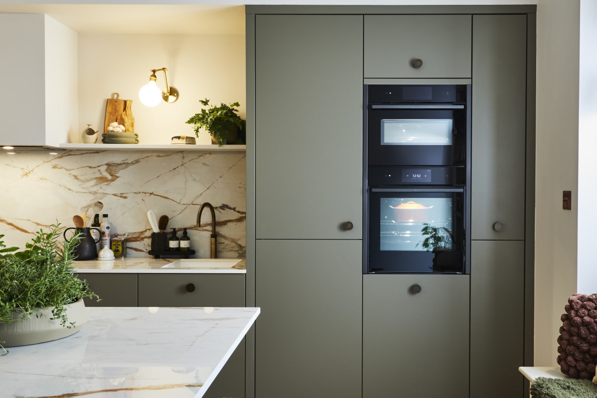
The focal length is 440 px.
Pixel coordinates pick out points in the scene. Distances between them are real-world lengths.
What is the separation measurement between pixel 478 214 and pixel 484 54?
836mm

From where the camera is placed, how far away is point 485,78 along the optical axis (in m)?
2.28

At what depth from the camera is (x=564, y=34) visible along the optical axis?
205 cm

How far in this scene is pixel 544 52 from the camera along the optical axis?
2221 millimetres

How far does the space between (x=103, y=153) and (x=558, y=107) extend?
264 cm

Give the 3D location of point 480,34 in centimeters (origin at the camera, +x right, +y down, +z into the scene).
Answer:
(95, -86, 228)

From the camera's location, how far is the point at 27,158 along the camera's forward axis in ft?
9.25

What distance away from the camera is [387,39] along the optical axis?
2285 millimetres

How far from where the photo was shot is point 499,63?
89.8 inches

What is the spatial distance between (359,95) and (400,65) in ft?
0.88

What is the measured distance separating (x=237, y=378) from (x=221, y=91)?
174cm

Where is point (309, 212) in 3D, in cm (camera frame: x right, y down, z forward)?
(6, 7, 230)

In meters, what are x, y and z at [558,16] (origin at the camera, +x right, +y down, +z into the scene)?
(1.25, -0.88, 2.10)

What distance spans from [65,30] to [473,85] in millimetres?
2409

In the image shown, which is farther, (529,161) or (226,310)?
(529,161)

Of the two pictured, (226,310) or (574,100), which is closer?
(226,310)

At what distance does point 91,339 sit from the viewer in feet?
3.58

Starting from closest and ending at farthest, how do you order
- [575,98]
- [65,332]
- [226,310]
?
[65,332] → [226,310] → [575,98]

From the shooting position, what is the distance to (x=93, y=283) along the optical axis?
7.66ft

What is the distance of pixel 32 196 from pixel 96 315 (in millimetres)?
1921

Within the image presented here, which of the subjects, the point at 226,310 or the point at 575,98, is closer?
the point at 226,310

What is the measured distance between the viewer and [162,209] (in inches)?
112

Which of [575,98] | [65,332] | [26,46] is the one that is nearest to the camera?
[65,332]
